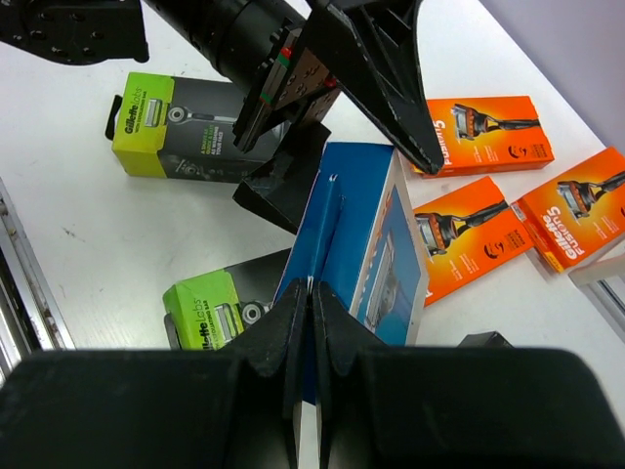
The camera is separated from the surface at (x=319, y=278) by 5.9 inches.
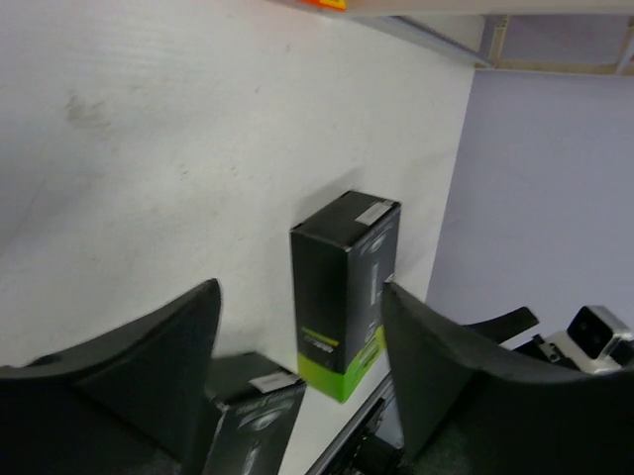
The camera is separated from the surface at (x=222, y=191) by 9.5 inches.
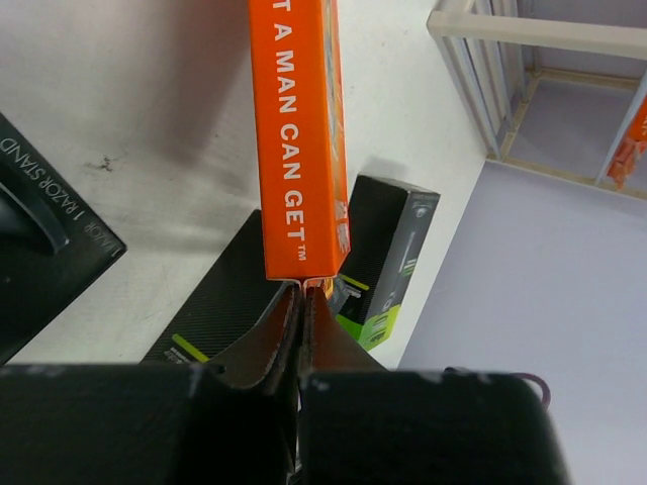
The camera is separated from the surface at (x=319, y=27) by 4.9 inches.
